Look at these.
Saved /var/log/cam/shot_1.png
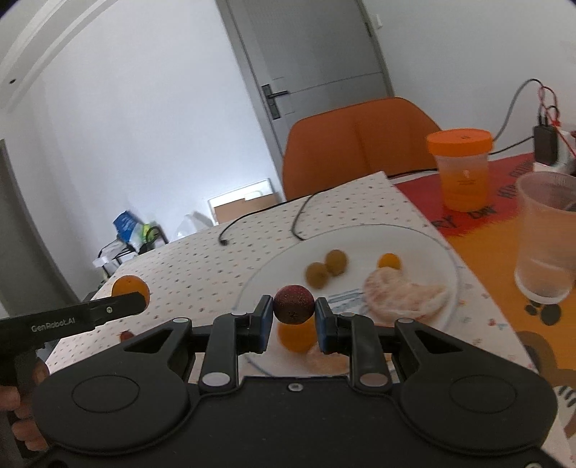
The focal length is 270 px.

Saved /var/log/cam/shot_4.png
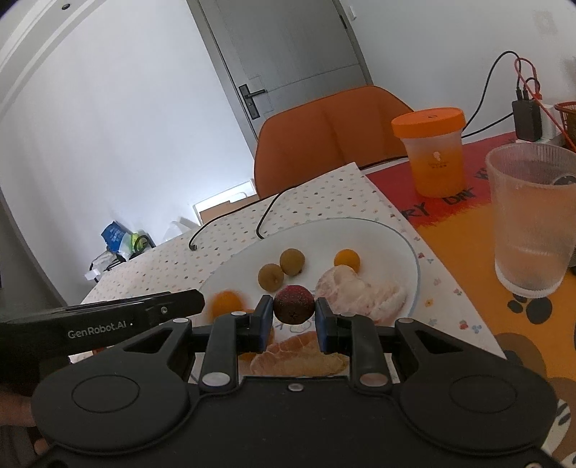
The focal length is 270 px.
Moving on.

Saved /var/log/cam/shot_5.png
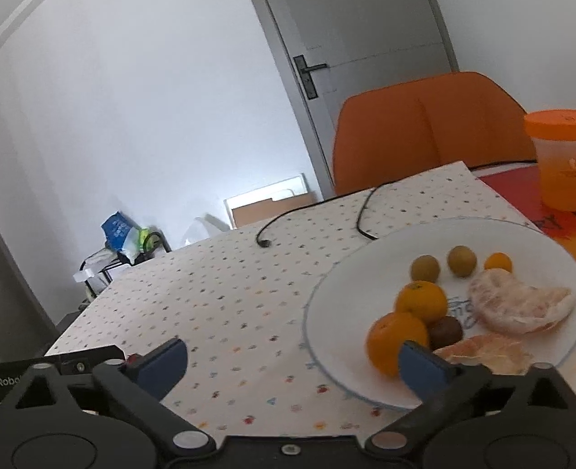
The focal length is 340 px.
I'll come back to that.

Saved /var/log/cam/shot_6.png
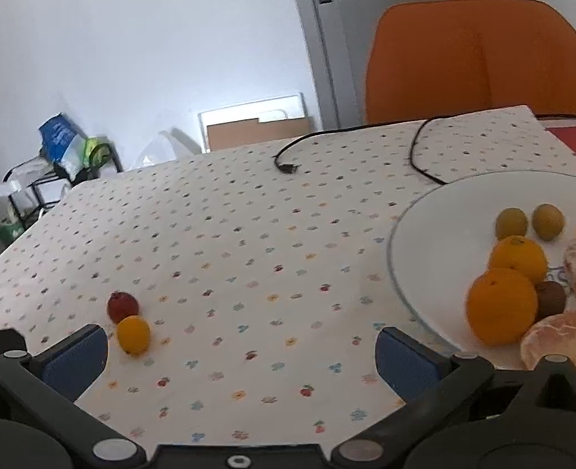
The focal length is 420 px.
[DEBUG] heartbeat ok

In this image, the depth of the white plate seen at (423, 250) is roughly 26.4 cm.
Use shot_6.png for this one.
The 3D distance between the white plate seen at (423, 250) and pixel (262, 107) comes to 157.6 cm.
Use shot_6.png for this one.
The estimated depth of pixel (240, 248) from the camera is 35.9 cm.
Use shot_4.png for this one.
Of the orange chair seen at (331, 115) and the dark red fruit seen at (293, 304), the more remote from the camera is the orange chair.
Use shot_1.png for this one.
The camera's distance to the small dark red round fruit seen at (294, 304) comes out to 13.3 cm.
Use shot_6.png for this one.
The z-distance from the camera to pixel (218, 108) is 176.7 cm.
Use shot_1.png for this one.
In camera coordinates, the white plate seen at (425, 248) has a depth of 24.3 cm.
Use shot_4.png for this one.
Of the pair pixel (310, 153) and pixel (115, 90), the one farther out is pixel (115, 90).
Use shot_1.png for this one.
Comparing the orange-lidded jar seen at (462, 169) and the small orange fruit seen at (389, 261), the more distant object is the orange-lidded jar.
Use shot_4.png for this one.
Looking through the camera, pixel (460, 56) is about 59.2 cm away.
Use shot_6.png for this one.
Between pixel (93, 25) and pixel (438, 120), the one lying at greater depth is pixel (93, 25).
